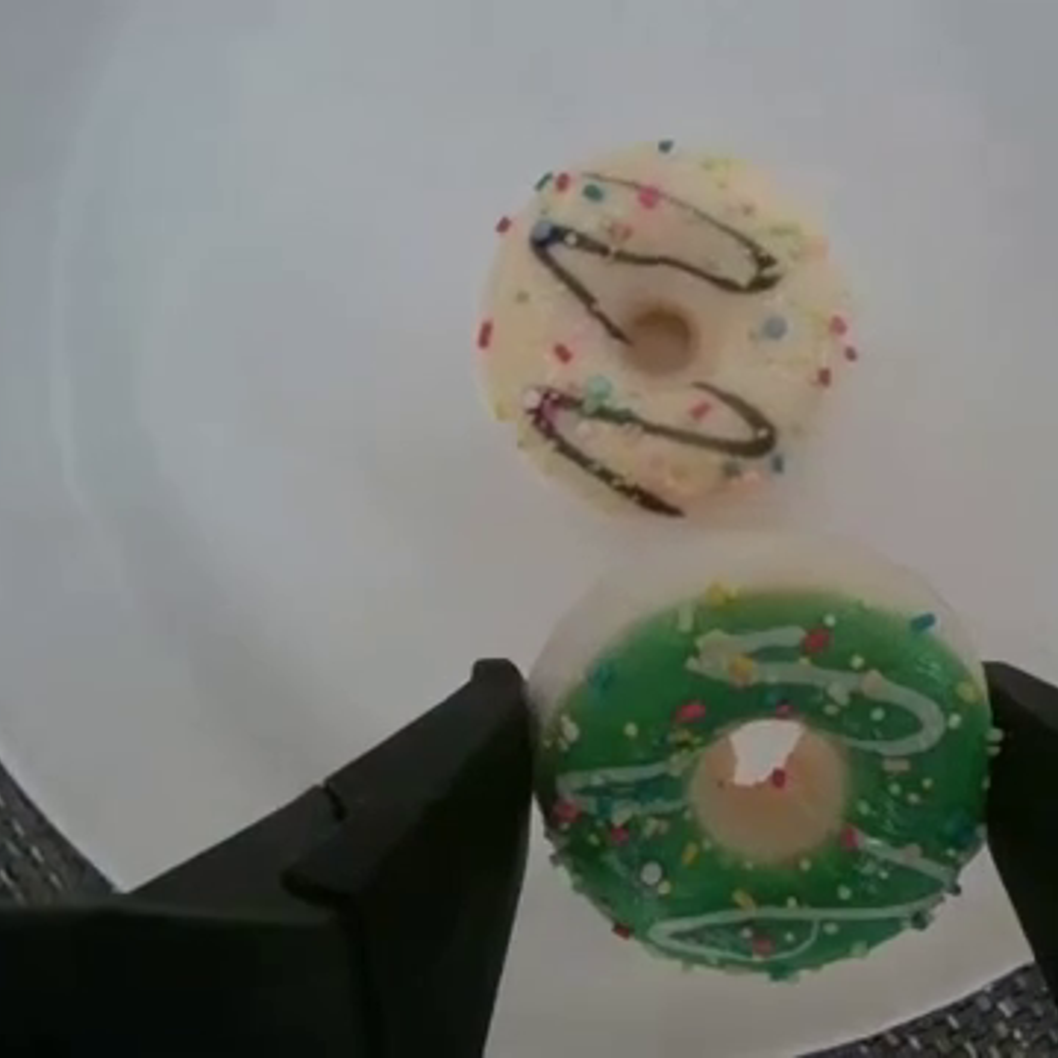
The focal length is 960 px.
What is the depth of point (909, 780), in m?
0.090
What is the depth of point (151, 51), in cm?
13.3
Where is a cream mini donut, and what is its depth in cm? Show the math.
Position in the image: (662, 336)
Edges: (488, 397), (828, 255)
Apparent size = √((828 − 488)² + (397 − 255)²) = 368 px
Actual size ≈ 4.5 cm
Depth = focal length × actual size ÷ apparent size = 960 × 4.5 ÷ 368 = 11.7 cm
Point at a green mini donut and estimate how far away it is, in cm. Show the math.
Position in the image: (765, 868)
Edges: (552, 841), (986, 702)
Apparent size = √((986 − 552)² + (841 − 702)²) = 456 px
Actual size ≈ 4.4 cm
Depth = focal length × actual size ÷ apparent size = 960 × 4.4 ÷ 456 = 9.3 cm
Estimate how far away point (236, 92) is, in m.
0.135
